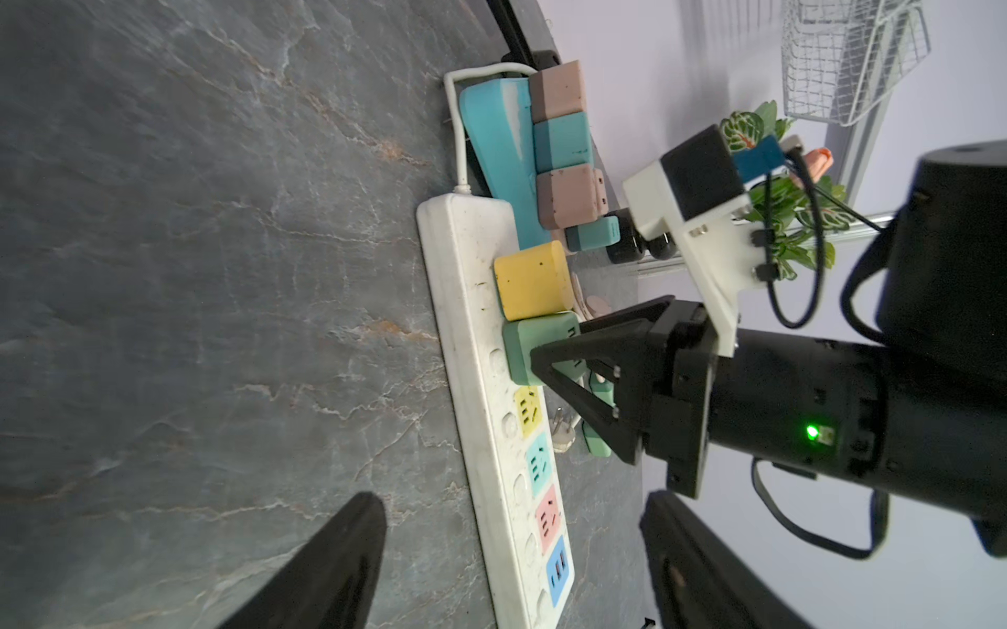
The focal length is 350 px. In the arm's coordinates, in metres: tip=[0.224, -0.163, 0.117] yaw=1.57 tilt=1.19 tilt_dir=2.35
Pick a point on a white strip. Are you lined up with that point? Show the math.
White strip: at (474, 337)
Going straight down, the gripper lands at: (290, 474)
Offset right in the image: about 0.082 m
Offset up in the image: about 0.062 m
Image right, in the arm's axes = (cos(yaw), sin(yaw)) = (cos(1.57), sin(1.57)) = (0.001, 1.000)
Image up, in the arm's axes = (-sin(yaw), cos(yaw)) = (-1.000, 0.001)
Move = offset right * image right + offset up * image up = 0.082 * (0.001, 1.000) + 0.062 * (-1.000, 0.001) = (-0.062, 0.082) m
New position = tip + move = (0.224, -0.163) + (-0.062, 0.082) = (0.162, -0.081) m
Distance to move = sqrt((-0.062)^2 + 0.082^2) = 0.103 m
Lined up (within 0.02 m)? 0.103 >= 0.02, so no
